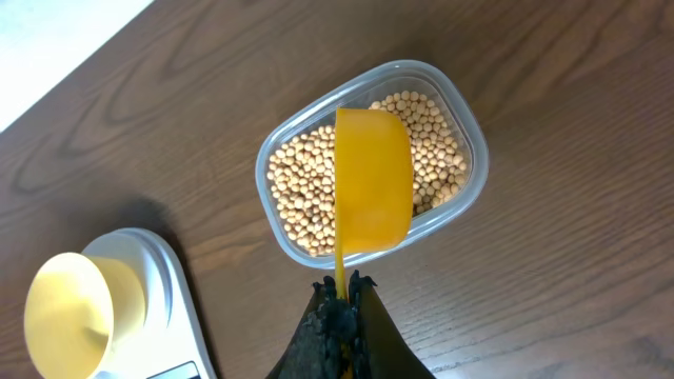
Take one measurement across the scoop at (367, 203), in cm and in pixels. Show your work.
Physical size ≈ 2.8 cm
Edge pixels: (335, 203), (411, 203)
Apparent size = 411 - 335 = 76 px
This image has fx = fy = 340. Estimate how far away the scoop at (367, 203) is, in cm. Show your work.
Depth = focal length · physical size / apparent size = 340 · 2.8 / 76 = 12.5 cm
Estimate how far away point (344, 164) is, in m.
0.12
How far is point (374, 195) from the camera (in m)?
0.12
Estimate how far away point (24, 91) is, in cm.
47.4
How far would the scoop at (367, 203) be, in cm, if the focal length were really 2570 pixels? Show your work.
Depth = focal length · physical size / apparent size = 2570 · 2.8 / 76 = 94.7 cm
